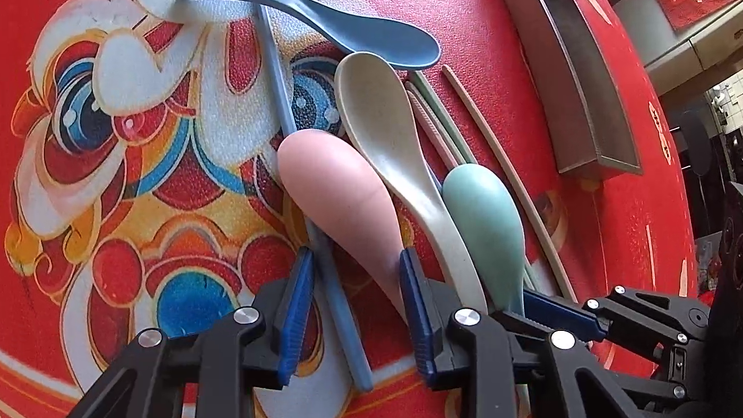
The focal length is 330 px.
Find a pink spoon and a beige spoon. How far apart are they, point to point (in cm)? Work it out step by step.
Pink spoon: pixel (331, 183), depth ~ 11.9 cm
Beige spoon: pixel (373, 104), depth ~ 14.8 cm
Offset in the image plane ~ 3.9 cm
Depth offset = 14.8 - 11.9 = 2.9 cm
Distance = sqrt(offset in the image plane**2 + depth offset**2) = sqrt(3.9**2 + 2.9**2) = 4.9 cm
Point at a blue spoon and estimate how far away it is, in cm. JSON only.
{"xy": [405, 47], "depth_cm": 16.6}
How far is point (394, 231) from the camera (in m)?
0.125
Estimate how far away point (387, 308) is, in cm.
13.6
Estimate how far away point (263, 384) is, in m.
0.064
